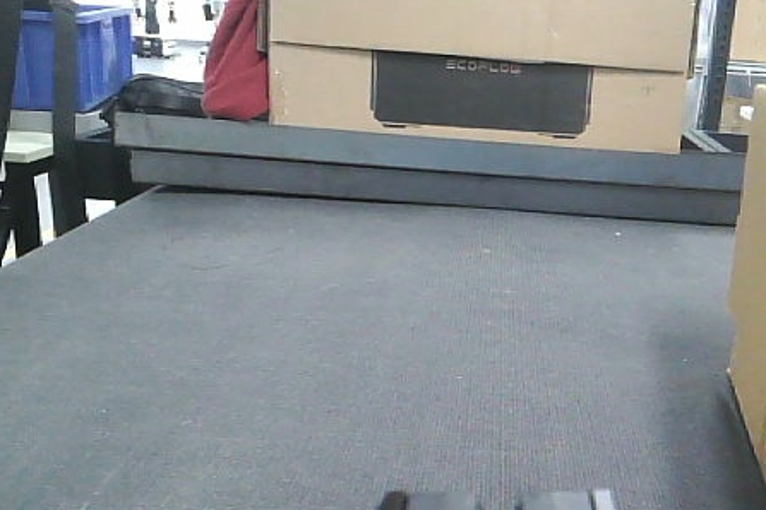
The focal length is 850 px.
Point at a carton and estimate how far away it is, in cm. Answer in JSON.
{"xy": [487, 36], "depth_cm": 91.8}
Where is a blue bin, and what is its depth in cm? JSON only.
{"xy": [105, 67], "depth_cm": 150.0}
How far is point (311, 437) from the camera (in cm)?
46.0
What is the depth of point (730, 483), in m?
0.440
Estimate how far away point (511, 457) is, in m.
0.454
